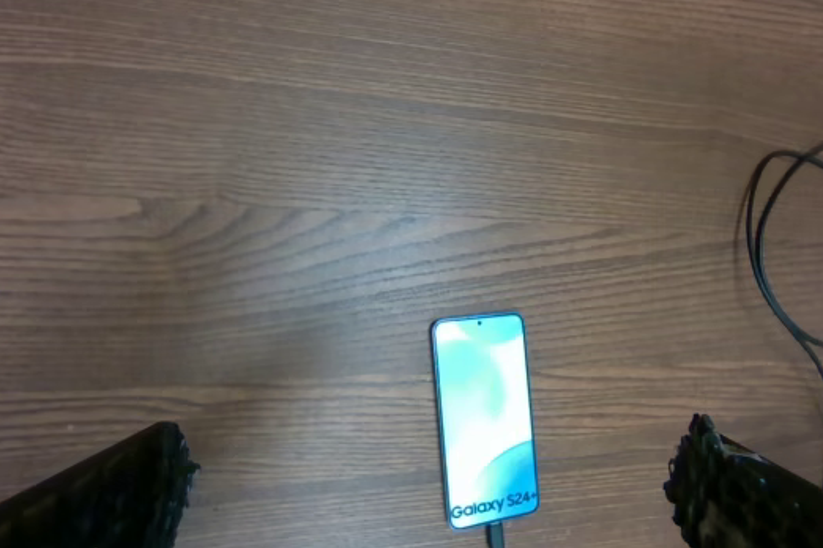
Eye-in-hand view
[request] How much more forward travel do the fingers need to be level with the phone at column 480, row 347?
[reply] 25.9 centimetres
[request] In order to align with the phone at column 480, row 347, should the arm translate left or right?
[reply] right
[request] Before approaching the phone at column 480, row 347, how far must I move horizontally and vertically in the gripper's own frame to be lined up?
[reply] right 3.1 centimetres, down 15.4 centimetres
